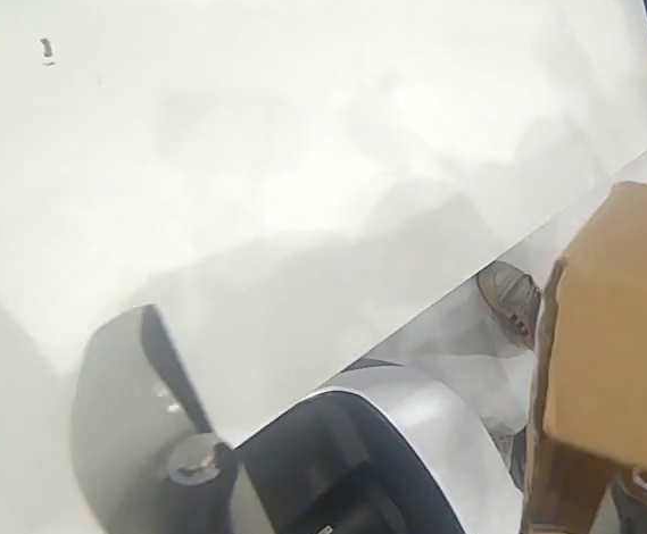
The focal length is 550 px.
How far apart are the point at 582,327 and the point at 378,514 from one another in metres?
0.796

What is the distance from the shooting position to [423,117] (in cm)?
38.3

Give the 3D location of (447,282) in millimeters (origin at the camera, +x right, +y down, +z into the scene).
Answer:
(88, 10, 387)

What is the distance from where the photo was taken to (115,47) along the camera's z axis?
0.972 ft

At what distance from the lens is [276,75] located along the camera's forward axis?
334mm

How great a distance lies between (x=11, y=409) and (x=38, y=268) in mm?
65

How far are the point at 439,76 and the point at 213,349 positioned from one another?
0.240m

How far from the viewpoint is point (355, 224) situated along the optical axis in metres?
0.354

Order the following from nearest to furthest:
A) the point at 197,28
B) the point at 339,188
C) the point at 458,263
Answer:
the point at 197,28 → the point at 339,188 → the point at 458,263

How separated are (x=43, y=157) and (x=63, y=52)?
0.049 metres

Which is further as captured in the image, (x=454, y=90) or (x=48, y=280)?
(x=454, y=90)

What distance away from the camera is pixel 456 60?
0.399 metres

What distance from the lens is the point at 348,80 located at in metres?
0.356

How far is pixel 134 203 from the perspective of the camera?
0.296 m

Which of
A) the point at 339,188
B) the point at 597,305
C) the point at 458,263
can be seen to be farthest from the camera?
the point at 458,263

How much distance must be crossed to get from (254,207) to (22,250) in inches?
4.38

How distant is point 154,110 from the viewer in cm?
30.3

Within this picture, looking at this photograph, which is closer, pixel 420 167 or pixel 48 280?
pixel 48 280

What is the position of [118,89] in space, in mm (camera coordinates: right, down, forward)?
(-96, -84, 296)

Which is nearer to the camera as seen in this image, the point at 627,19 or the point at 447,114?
the point at 447,114

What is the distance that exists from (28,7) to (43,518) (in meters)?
0.233

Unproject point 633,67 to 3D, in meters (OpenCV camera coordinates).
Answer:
(0.299, -0.199, 0.507)

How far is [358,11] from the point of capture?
36.2cm
